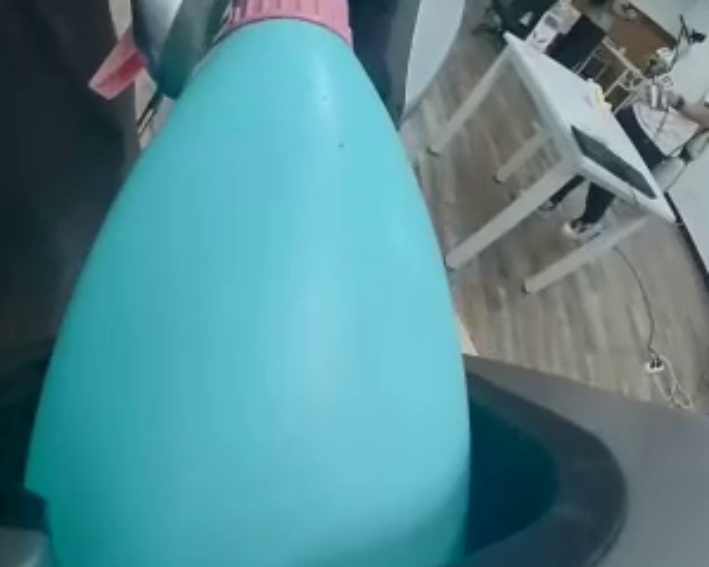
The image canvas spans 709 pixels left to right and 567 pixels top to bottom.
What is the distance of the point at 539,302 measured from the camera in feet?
6.397

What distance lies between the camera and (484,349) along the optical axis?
1.656 metres

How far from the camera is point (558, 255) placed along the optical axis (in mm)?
2226

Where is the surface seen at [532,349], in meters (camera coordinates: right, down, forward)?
(0.847, 0.342, 1.784)

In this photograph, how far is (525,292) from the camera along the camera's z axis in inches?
75.78

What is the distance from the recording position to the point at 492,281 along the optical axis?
72.54 inches

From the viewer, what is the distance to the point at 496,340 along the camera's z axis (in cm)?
170.5

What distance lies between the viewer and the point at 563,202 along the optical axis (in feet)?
8.420

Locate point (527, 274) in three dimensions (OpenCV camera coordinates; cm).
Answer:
(93.9, -1.6, 199.4)

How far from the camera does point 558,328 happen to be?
1933mm

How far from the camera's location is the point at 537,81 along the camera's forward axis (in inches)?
48.89

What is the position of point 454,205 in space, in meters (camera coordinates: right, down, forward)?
(0.545, -0.398, 1.943)

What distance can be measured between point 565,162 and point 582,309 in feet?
4.128
